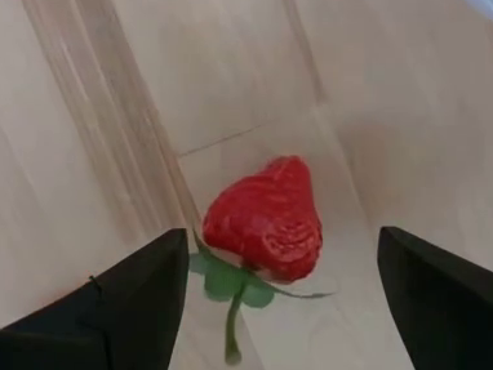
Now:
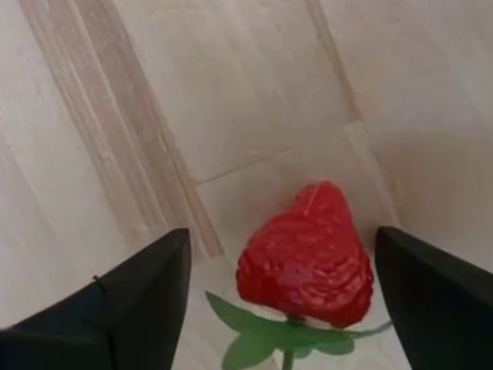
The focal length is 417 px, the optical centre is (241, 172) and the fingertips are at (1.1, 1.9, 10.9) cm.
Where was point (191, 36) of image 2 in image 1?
[177, 20]
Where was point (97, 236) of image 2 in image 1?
[80, 202]
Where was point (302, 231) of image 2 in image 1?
[270, 192]
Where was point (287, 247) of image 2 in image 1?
[255, 203]
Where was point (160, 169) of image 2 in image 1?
[144, 141]
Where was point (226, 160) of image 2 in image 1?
[205, 135]
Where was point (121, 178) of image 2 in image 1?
[106, 149]
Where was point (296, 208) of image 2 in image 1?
[266, 172]
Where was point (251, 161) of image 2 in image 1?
[226, 137]
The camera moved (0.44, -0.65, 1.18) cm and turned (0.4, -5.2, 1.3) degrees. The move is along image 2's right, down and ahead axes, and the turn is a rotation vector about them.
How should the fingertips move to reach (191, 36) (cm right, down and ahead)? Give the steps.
Same point in image 1: (177, 20)
Lens distortion: small
Corrected for the turn = (177, 20) rotated by (-0.4, 5.2, -1.3) degrees = (212, 26)
Parallax in x = 212 - 191 = 21 px
Pixels from centre = 212 - 241 = -29 px
Depth = (focal length × move right - pixels from centre × move ahead) / parallax = (417 × 0.44 - (-29) × 1.18) / 21 = (183.48 - (-34.22)) / 21 = 217.7 / 21 = 10.4 cm
Right of the camera = (x - centre x) × depth / focal length = (191 - 241) × 10.4 / 417 = -1.2 cm
Down from the camera = (y - centre y) × depth / focal length = (36 - 172) × 10.4 / 417 = -3.4 cm
Offset = (right, down, depth) - fingertips = (-1.2, -3.4, 10.4) - (1.1, 1.9, 10.9) = (-2.3, -5.3, -0.5) cm
If I closed now, would that point be between the fingertips? no
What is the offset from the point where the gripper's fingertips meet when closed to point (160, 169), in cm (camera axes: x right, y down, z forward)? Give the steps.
Same point in image 1: (144, 141)
Lens distortion: small
Corrected for the turn = (144, 141) rotated by (-0.4, 5.2, -1.3) degrees = (183, 146)
Parallax in x = 183 - 160 = 23 px
Pixels from centre = 183 - 241 = -58 px
Depth = (focal length × move right - pixels from centre × move ahead) / parallax = (417 × 0.44 - (-58) × 1.18) / 23 = (183.48 - (-68.44)) / 23 = 251.92 / 23 = 11.0 cm
Right of the camera = (x - centre x) × depth / focal length = (160 - 241) × 11.0 / 417 = -2.1 cm
Down from the camera = (y - centre y) × depth / focal length = (169 - 172) × 11.0 / 417 = -0.1 cm
Offset = (right, down, depth) - fingertips = (-2.1, -0.1, 11.0) - (1.1, 1.9, 10.9) = (-3.2, -2.0, 0.1) cm
If I closed now, would that point be between the fingertips? no
